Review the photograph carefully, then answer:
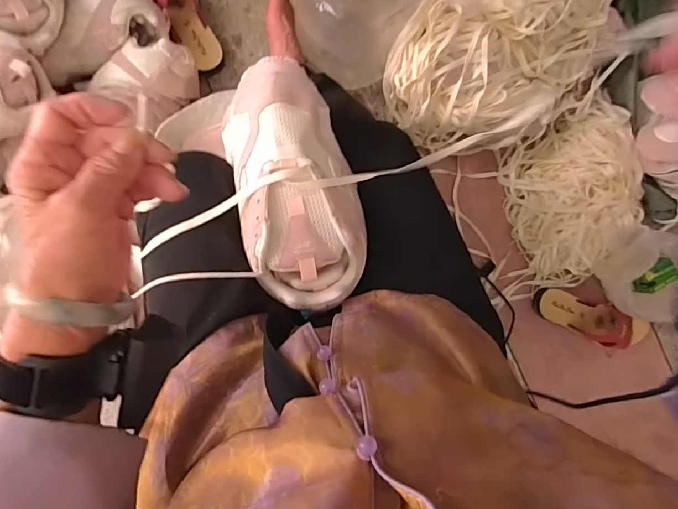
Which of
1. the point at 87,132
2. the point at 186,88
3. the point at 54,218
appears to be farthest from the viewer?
the point at 186,88

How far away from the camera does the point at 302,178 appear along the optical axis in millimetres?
439

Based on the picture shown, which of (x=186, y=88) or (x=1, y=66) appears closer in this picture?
(x=1, y=66)

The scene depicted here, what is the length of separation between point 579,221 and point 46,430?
834 millimetres

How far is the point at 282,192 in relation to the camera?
434 mm

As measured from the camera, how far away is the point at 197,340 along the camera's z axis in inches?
16.14

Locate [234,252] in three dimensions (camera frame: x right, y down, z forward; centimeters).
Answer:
(-10.9, -0.2, 45.6)

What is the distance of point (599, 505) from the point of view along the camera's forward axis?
215mm

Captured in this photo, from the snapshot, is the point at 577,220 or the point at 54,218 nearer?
the point at 54,218

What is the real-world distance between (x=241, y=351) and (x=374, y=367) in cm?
12.9

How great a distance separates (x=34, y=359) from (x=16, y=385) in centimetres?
1.8

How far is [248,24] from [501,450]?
865mm

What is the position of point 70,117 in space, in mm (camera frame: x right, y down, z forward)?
(-154, -79, 251)

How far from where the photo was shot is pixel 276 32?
2.601ft

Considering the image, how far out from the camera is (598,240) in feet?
2.666

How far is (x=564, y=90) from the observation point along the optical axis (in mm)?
828

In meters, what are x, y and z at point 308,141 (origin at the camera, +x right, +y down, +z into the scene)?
(-0.032, -0.117, 0.453)

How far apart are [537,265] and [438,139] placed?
32.4cm

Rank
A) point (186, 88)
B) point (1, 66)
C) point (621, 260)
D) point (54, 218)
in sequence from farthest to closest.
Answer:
point (621, 260) > point (186, 88) > point (1, 66) > point (54, 218)

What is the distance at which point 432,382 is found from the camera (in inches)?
10.96

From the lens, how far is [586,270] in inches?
33.55

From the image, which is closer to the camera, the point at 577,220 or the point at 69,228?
the point at 69,228

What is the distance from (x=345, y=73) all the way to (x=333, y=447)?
79.0 cm
